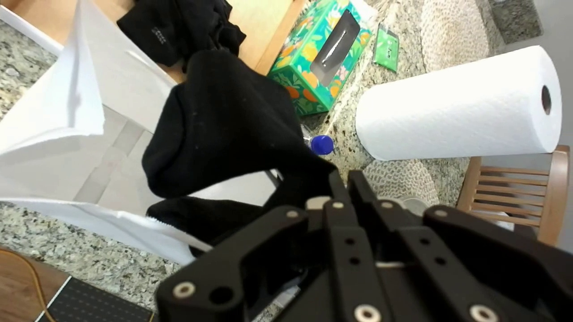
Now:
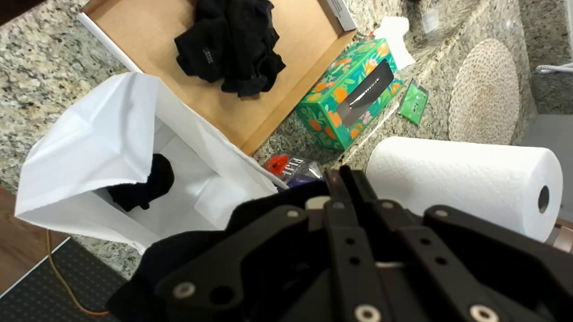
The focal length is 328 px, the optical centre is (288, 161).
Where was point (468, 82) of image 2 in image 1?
[433, 21]
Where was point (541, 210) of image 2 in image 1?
[547, 112]
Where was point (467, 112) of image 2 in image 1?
[440, 52]
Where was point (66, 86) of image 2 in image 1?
[4, 96]
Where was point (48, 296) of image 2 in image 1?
out of view
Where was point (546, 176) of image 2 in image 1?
[543, 74]
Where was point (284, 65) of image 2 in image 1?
[244, 35]
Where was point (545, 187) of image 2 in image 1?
[544, 87]
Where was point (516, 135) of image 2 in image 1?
hidden
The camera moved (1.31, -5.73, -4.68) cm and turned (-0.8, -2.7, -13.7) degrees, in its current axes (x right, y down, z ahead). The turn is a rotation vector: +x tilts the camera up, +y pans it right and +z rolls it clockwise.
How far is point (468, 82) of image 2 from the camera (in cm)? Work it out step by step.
Match in image 1: (433, 21)
Lens distortion: small
Without the rotation = (433, 21) rotated by (0.8, 2.7, 13.7) degrees = (483, 54)
Parallax in y = 54 − 82 = -28 px
Pixels from centre = 54 − 161 = -107 px
Depth = (focal length × move down − pixels from centre × move ahead) / parallax = (328 × (-5.73) − (-107) × (-4.68)) / (-28) = (-1879.44 − 500.76) / (-28) = -2380.2 / (-28) = 85.0 cm
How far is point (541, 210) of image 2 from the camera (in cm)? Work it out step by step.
Match in image 1: (547, 112)
Lens distortion: small
Without the rotation = (547, 112) rotated by (0.8, 2.7, 13.7) degrees = (578, 173)
Parallax in x = 578 − 541 = 37 px
Pixels from centre = 578 − 288 = 290 px
Depth = (focal length × move right − pixels from centre × move ahead) / parallax = (328 × 1.31 − 290 × (-4.68)) / 37 = (429.68 − (-1357.2)) / 37 = 1786.88 / 37 = 48.3 cm
